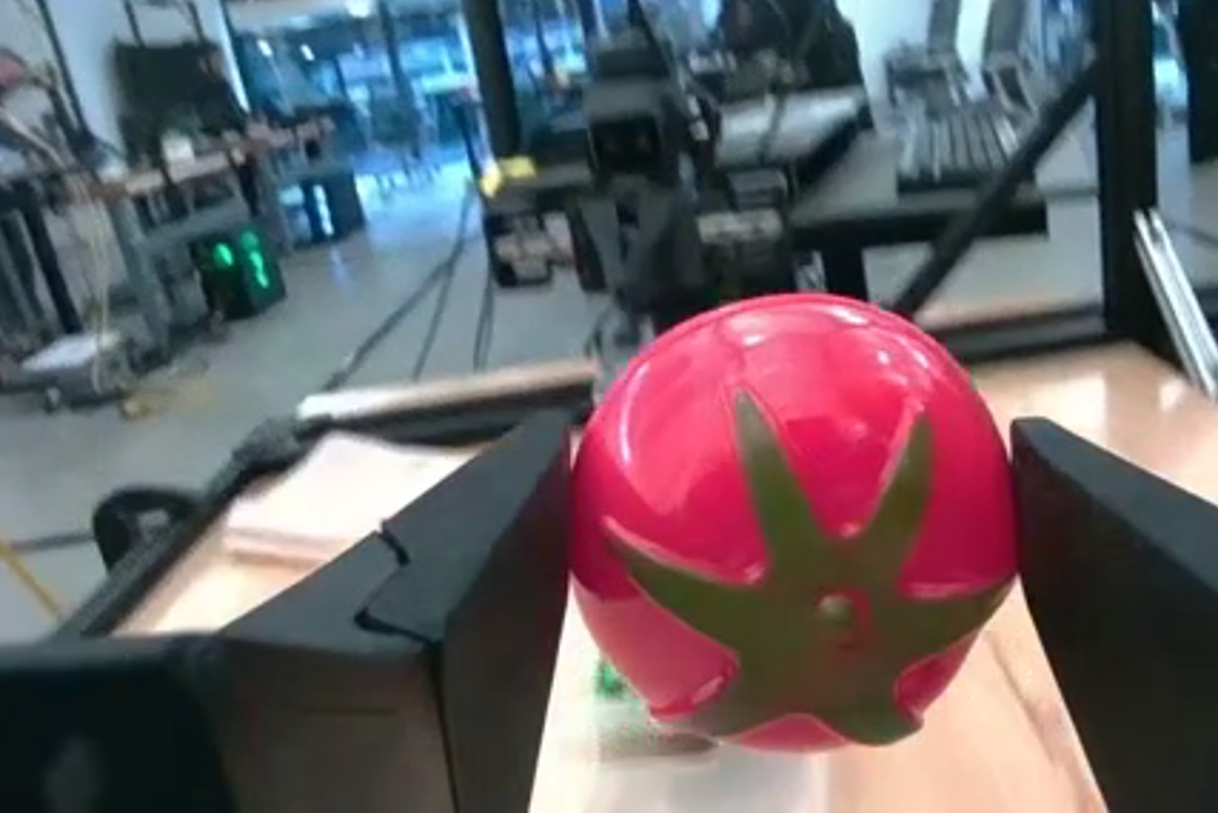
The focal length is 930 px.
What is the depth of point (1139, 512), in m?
0.080
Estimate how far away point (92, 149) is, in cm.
400.5
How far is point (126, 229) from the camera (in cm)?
413.7
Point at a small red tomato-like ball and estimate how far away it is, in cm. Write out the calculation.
Position in the image: (791, 466)
Edge pixels: (794, 295), (794, 748)
Span in the image = 748 - 295 = 453 px
Real span ~ 5.0 cm
Depth = focal length * real span / span in the image = 930 * 5.0 / 453 = 10.3 cm
